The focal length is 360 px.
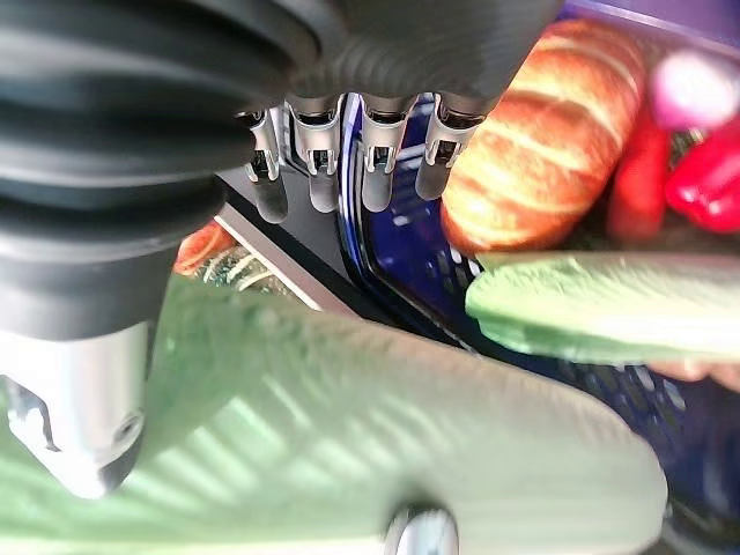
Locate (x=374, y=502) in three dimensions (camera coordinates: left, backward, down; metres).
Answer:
(-0.006, -0.104, 0.059)

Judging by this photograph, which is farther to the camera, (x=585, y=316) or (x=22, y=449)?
(x=585, y=316)

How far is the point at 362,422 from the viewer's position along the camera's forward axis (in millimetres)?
107

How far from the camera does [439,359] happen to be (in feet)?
0.407

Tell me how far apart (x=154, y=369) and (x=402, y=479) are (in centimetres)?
7.5

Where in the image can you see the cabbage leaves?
(347, 439)

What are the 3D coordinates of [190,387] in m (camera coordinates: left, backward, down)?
(0.041, -0.093, 0.024)

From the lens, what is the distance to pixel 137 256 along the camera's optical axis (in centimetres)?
5.2

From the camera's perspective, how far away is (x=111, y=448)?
2.75 inches

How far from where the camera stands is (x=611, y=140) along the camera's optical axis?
28.3 cm

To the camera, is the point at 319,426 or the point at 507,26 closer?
the point at 507,26

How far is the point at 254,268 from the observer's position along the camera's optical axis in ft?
1.353

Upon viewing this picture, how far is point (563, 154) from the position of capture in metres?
0.287

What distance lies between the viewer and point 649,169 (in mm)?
307

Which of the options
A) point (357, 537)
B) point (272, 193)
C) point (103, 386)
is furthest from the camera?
point (272, 193)

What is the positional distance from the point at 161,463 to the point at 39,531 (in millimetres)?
28

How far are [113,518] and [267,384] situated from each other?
45 mm

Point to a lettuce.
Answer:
[602, 308]

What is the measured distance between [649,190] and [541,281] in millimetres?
130
